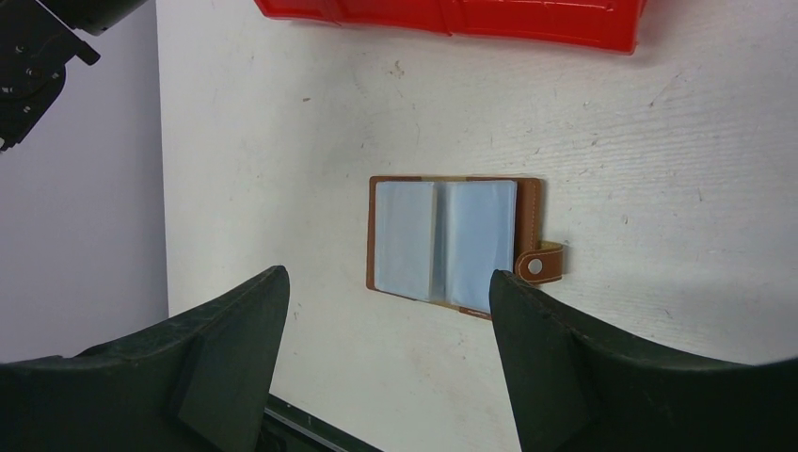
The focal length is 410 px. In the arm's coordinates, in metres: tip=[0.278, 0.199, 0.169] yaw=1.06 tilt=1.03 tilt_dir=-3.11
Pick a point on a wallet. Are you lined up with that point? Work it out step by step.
Wallet: at (453, 225)
Spot straight below the gripper: (549, 242)
Gap right in the picture ≈ -0.074 m
Gap up in the picture ≈ 0.009 m
Picture right, in the arm's axes = (cos(yaw), sin(yaw)) = (cos(1.06), sin(1.06)) = (0.489, 0.872)
Picture up, in the arm's axes = (-sin(yaw), cos(yaw)) = (-0.872, 0.489)
Move = gap right × picture right + gap up × picture up = -0.074 × (0.489, 0.872) + 0.009 × (-0.872, 0.489) = (-0.044, -0.060) m
Goal = tip + move = (0.278, 0.199) + (-0.044, -0.060) = (0.234, 0.139) m
Length of the move = √((-0.044)² + (-0.060)²) = 0.074 m
Lined up (within 0.02 m)? 0.074 ≥ 0.02, so no
